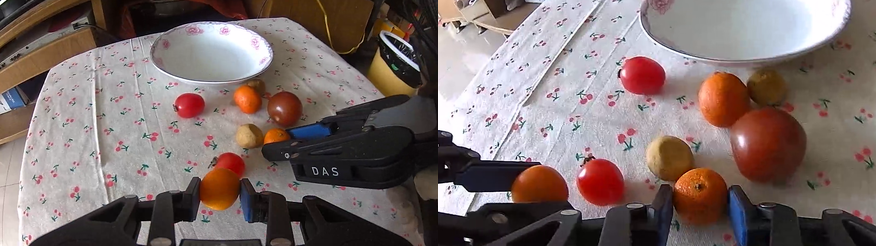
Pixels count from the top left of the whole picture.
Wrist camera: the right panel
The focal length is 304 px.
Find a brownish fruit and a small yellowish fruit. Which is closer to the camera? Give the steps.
Brownish fruit: at (669, 158), depth ≈ 17.1 cm
Small yellowish fruit: at (766, 86), depth ≈ 19.5 cm
Compare the depths: 17.1 < 19.5
Answer: brownish fruit
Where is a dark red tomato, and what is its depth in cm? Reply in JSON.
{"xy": [767, 143], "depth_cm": 15.1}
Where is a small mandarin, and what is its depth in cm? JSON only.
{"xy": [700, 195], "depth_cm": 13.0}
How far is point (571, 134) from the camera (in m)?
0.218
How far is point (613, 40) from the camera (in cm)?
28.7
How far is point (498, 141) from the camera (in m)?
0.227
